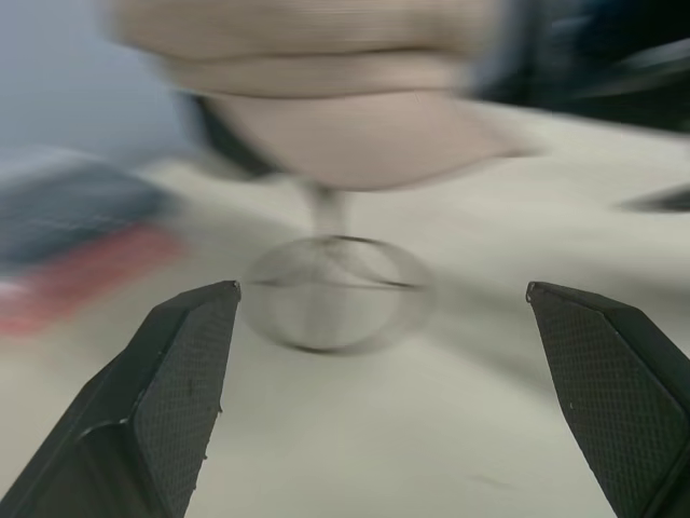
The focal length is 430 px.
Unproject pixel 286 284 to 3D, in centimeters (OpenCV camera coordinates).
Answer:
(-5.4, 2.1, 38.1)

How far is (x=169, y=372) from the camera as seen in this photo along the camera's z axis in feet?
0.213

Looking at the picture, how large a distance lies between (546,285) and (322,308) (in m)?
0.270

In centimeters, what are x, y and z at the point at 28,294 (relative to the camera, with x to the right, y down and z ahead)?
(-27.1, 2.9, 35.6)

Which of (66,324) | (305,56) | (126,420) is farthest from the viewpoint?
(66,324)

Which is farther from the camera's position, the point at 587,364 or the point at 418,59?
the point at 418,59

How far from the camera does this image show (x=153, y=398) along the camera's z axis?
0.060 m

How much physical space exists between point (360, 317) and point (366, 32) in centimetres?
21.3

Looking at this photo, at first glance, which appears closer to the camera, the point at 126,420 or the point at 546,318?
the point at 126,420

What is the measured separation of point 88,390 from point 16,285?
1.242 feet

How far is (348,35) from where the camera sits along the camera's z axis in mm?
200

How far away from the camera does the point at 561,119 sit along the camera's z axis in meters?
0.604

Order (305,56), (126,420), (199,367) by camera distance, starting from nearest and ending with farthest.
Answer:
(126,420) < (199,367) < (305,56)

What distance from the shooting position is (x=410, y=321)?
342 millimetres

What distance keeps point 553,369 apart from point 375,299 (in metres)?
0.270

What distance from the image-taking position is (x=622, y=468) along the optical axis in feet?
0.227

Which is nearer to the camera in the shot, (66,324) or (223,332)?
(223,332)

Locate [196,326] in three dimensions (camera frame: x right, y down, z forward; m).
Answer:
(-0.027, 0.012, 0.076)

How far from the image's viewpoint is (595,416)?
3.02 inches

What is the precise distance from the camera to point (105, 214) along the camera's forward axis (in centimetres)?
40.7

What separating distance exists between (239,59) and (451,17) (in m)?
0.111

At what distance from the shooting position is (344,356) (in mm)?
318

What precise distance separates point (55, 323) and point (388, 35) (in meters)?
0.360
